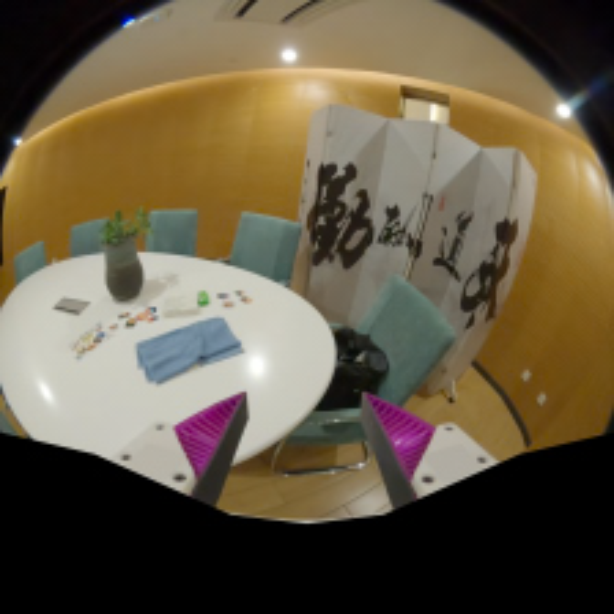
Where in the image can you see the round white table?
(111, 398)

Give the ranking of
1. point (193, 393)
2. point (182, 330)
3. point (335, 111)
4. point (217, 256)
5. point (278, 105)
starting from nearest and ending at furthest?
point (193, 393)
point (182, 330)
point (335, 111)
point (278, 105)
point (217, 256)

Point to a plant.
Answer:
(124, 269)

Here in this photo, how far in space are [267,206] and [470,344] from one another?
2.54m

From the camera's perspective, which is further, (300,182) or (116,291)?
(300,182)

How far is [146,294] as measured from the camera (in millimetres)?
935

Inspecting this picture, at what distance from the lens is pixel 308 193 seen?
164.8 cm

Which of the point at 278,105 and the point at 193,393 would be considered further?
the point at 278,105

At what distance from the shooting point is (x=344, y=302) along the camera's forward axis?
204.1 cm

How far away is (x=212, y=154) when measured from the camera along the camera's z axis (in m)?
2.32

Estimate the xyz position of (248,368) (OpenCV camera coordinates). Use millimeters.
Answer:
(-179, 189, 694)

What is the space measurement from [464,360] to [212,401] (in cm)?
182.5

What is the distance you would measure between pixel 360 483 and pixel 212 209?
3152mm

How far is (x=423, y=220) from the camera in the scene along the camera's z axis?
131.2cm

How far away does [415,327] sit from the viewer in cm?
88.2

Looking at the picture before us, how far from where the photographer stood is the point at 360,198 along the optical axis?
1566mm

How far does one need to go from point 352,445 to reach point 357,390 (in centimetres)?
66.7

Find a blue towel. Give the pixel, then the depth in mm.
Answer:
(190, 349), 684 mm

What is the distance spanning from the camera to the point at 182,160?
228.8 cm

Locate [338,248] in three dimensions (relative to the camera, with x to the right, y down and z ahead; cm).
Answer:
(23.1, -43.0, 173.5)
